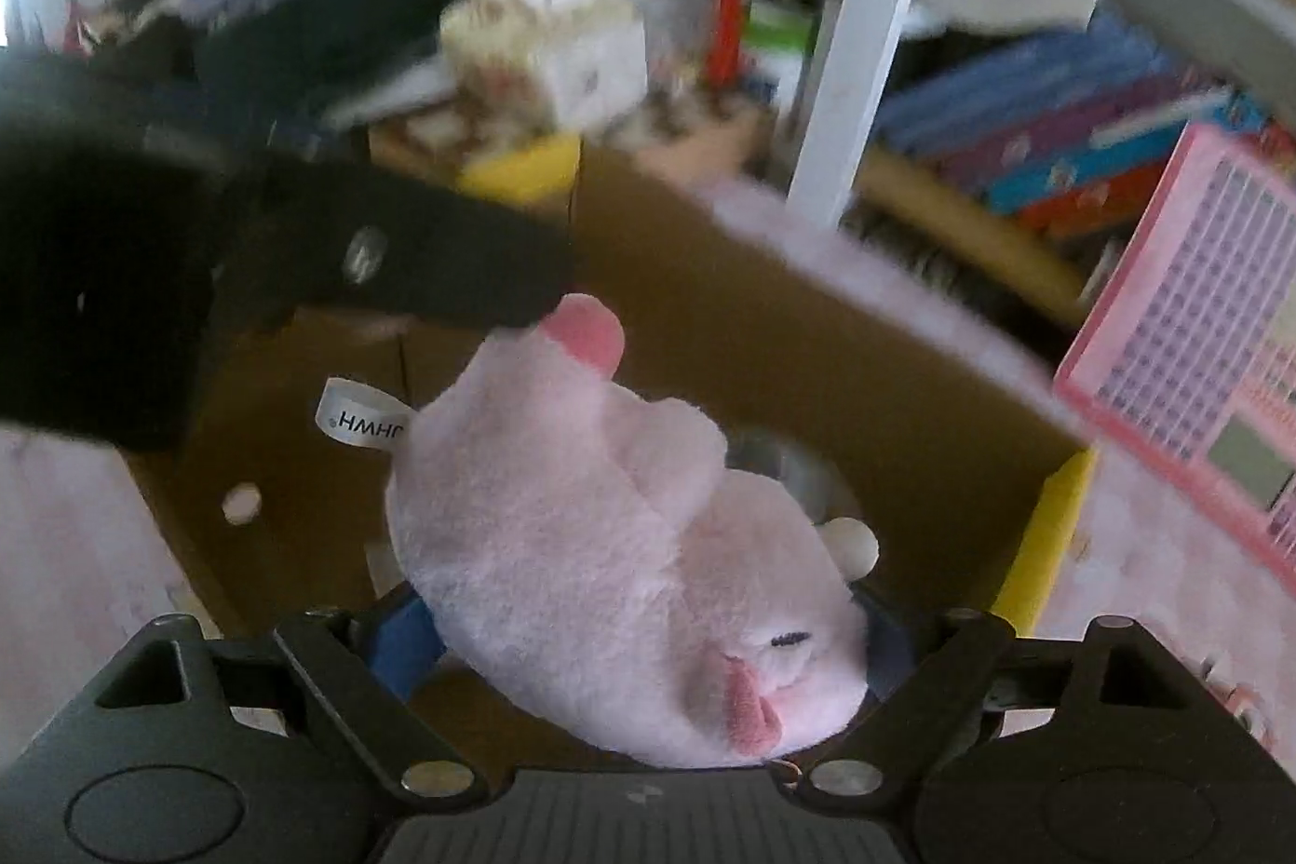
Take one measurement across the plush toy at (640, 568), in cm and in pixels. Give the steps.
Physical span ≈ 5.3 cm
Edge pixels: (521, 710), (728, 465)
Apparent span = √((728 − 521)² + (710 − 465)²) = 321 px
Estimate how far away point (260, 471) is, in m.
0.246
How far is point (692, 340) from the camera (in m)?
0.291
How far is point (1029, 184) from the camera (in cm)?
44.4
